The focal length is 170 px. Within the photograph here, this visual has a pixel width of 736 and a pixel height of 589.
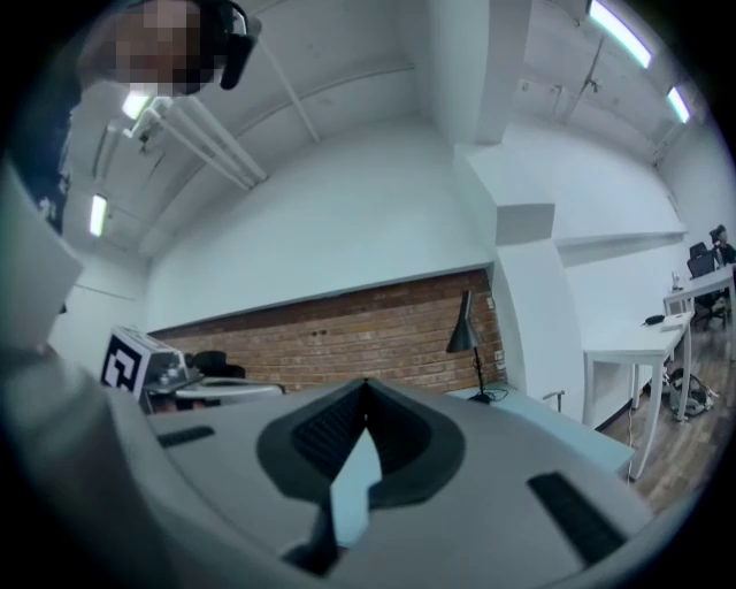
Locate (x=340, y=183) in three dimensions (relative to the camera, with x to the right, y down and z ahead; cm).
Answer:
(-21.0, -82.2, 113.1)

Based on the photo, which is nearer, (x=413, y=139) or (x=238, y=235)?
(x=413, y=139)

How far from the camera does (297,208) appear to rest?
117.3 cm

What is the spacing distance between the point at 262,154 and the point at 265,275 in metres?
1.465

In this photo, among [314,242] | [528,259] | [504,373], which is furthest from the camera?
[314,242]

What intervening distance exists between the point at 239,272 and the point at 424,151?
171.0 cm

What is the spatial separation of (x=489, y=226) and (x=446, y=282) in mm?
387

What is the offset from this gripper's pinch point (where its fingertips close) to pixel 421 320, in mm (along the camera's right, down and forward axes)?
(299, 89, 841)

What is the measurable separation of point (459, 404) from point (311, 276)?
40.81 inches

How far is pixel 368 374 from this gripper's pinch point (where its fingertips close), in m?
0.932

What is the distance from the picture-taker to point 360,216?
1.024 metres

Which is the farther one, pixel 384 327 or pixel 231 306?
pixel 231 306

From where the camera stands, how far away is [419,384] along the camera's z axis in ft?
2.869

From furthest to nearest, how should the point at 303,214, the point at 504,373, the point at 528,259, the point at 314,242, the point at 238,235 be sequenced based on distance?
the point at 238,235 > the point at 303,214 > the point at 314,242 > the point at 504,373 > the point at 528,259

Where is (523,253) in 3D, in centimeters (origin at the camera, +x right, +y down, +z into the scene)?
(80.4, -21.8, 71.2)

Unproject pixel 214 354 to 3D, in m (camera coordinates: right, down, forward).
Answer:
(-1.065, 0.410, 0.915)

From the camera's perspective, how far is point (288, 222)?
3.812ft

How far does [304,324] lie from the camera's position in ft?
3.615

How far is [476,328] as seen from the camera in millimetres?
868

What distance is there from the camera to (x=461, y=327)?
25.58 inches

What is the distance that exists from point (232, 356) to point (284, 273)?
905mm

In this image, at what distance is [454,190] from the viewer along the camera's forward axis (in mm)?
928

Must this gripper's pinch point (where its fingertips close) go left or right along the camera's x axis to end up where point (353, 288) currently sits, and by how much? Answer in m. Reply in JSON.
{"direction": "left", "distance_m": 0.082}

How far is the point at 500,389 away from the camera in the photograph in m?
0.684

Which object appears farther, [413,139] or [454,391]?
[413,139]

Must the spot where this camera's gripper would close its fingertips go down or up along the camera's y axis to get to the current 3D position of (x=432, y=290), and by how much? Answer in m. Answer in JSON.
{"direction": "up", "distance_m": 0.081}

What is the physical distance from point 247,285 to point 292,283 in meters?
0.431
